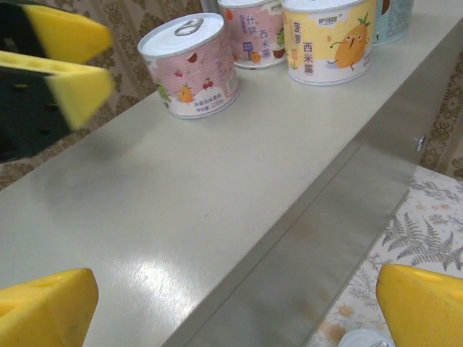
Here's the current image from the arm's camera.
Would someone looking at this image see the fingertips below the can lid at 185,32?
Yes.

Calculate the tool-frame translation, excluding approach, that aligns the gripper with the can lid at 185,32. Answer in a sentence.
To line the gripper up with the can lid at 185,32 in its own frame, it should move 4.0 cm to the left and 7.9 cm up.

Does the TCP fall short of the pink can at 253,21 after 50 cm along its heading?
no

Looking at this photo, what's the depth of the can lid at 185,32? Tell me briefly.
Approximately 23.4 cm.

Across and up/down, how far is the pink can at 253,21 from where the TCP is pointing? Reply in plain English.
1.9 cm to the right and 8.9 cm up in the gripper frame.

